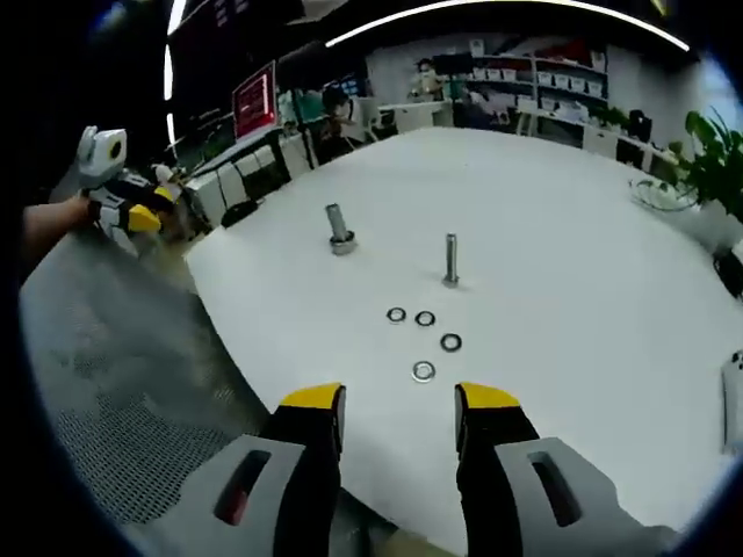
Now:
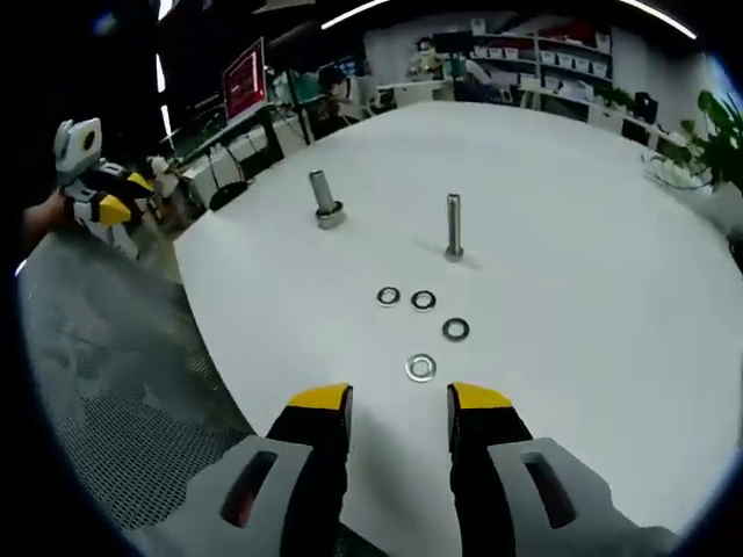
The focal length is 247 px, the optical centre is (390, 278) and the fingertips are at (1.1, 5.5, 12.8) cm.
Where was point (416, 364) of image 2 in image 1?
[419, 369]
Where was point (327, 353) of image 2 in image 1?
[342, 362]
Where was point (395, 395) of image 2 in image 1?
[400, 395]
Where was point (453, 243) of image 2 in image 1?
[450, 272]
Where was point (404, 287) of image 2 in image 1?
[409, 307]
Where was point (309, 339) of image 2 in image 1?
[325, 350]
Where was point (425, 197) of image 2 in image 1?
[426, 229]
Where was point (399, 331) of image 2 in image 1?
[404, 344]
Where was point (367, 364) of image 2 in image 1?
[376, 372]
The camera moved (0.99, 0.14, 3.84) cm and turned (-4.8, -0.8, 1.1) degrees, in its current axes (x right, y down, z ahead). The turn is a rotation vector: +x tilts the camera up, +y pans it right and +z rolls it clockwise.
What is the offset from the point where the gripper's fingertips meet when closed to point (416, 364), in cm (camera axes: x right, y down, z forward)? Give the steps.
Match in image 1: (419, 369)
Lens distortion: too large to triangulate
Depth by eye ~ 15.4 cm
Right of the camera ~ 1.7 cm
Down from the camera ~ 5.6 cm
Offset = (right, down, depth) - fingertips = (1.7, 5.6, 15.4) - (1.1, 5.5, 12.8) = (0.6, 0.1, 2.6) cm
Would closing now pinch that exact spot? no
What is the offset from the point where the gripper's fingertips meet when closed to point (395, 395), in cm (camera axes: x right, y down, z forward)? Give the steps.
Match in image 1: (400, 395)
Lens distortion: too large to triangulate
Depth by eye ~ 14.1 cm
Right of the camera ~ 0.3 cm
Down from the camera ~ 7.3 cm
Offset = (right, down, depth) - fingertips = (0.3, 7.3, 14.1) - (1.1, 5.5, 12.8) = (-0.8, 1.8, 1.3) cm
Would closing now pinch that exact spot? maybe
